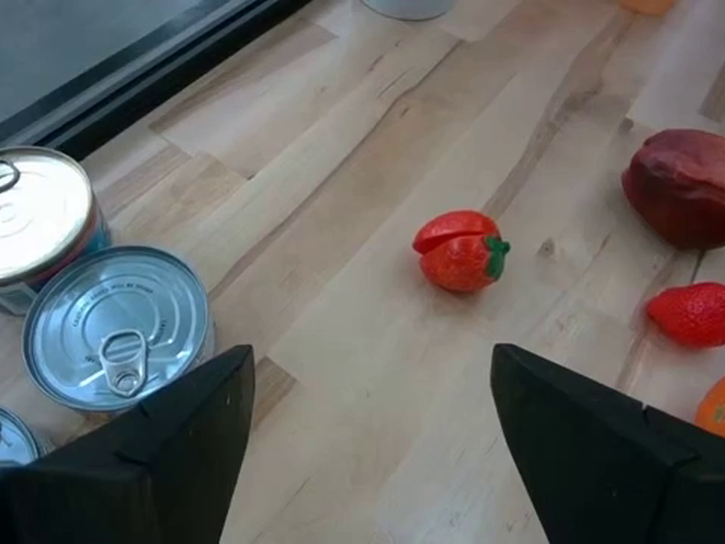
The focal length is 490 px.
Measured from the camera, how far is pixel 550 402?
0.084 m

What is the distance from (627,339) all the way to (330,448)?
182 mm

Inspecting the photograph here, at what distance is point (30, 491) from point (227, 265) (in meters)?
0.253

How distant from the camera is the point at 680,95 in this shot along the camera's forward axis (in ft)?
1.345

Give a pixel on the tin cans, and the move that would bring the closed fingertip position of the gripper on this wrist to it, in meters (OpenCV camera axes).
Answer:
(118, 324), offset (-0.119, 0.005, 0.115)

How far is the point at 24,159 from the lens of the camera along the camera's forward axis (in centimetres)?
25.6

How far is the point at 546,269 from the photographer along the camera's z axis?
0.308 metres

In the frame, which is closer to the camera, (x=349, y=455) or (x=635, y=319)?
(x=349, y=455)

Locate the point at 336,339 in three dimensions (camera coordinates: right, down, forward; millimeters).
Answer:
(-15, 37, 268)

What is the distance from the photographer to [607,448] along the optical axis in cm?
7.0

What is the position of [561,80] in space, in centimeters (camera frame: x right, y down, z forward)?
(15.9, -15.4, 40.4)

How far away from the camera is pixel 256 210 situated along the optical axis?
306 mm

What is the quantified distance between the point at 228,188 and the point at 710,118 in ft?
1.232

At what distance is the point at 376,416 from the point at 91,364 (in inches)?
5.45

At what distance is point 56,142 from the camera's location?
0.296 metres

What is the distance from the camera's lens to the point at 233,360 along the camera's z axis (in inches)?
3.65

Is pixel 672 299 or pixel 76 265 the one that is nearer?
pixel 76 265

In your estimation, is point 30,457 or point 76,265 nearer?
point 30,457
